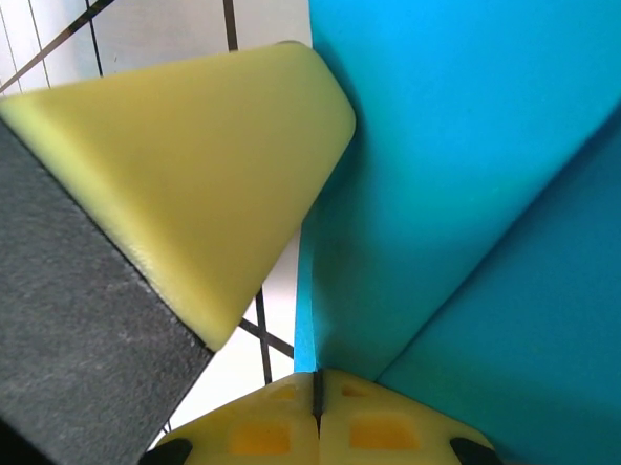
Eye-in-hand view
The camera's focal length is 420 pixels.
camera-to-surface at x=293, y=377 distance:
8.4 centimeters
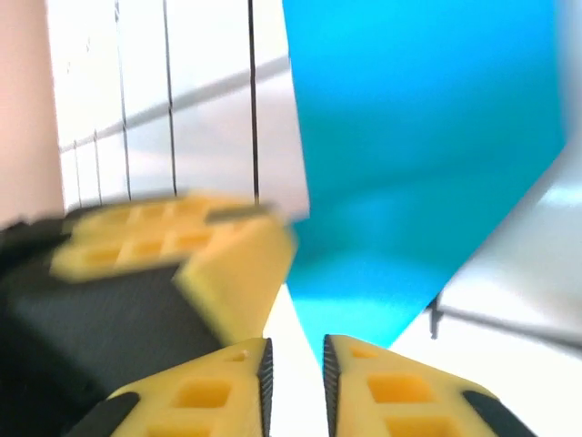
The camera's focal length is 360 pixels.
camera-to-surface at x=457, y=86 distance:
11.2 centimeters
